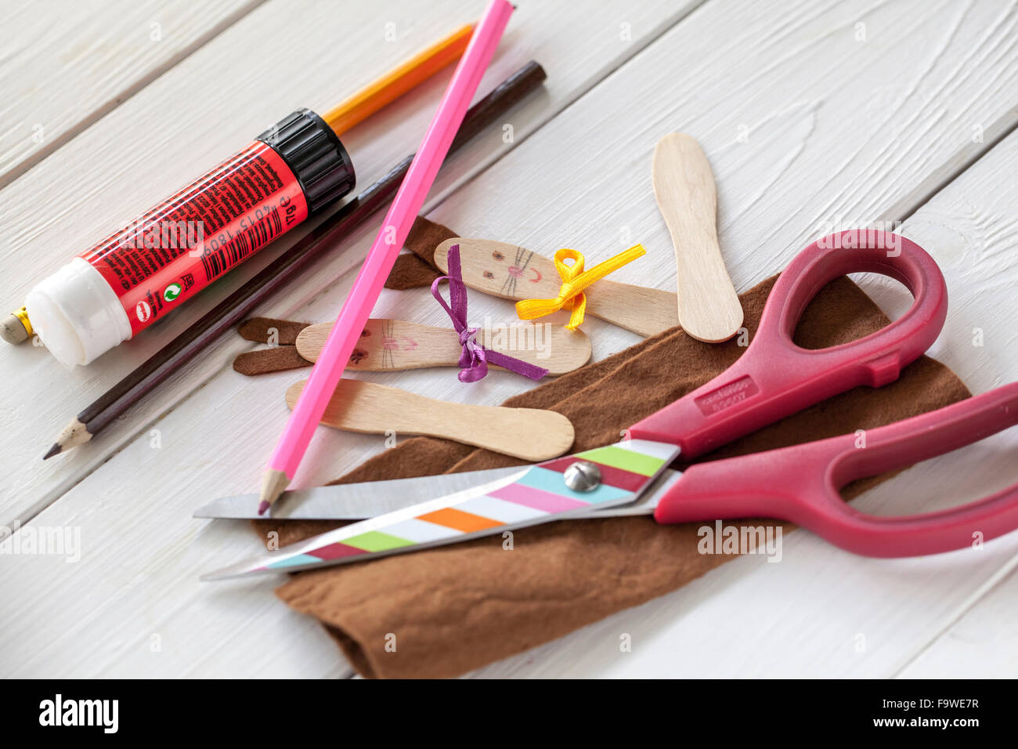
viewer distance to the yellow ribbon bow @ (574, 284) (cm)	35.4
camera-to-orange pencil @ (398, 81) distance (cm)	39.2
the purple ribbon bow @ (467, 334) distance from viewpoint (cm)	35.1
